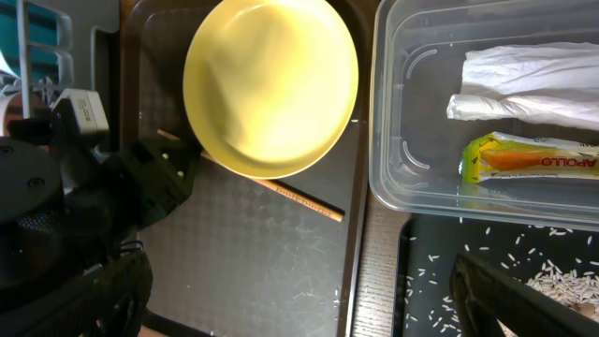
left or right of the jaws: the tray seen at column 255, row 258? Left!
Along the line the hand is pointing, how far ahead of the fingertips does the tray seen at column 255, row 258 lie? Around 193 millimetres forward.
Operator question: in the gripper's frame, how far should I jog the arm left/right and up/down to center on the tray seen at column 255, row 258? It's 48 millimetres left and 162 millimetres down in the gripper's frame.
